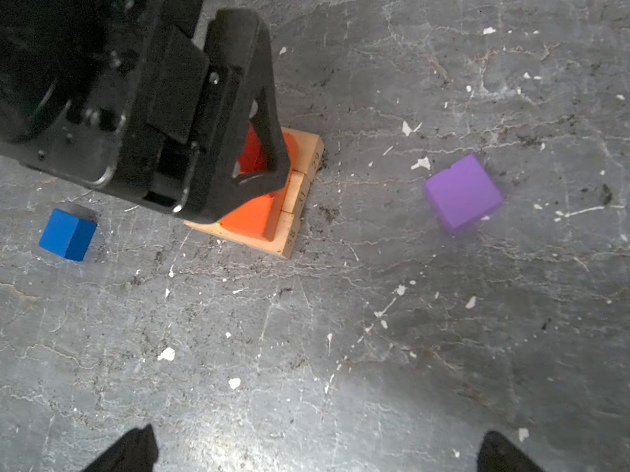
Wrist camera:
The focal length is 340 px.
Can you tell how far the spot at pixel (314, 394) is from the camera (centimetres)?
About 19.1 centimetres.

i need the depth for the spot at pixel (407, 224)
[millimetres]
The depth is 201 millimetres.

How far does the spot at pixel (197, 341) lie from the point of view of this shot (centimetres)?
Roughly 21.9 centimetres from the viewpoint.

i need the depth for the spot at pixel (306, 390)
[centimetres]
About 19.3 centimetres from the camera.

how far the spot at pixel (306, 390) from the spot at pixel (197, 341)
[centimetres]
I get 7.8 centimetres.

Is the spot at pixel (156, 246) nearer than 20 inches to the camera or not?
yes

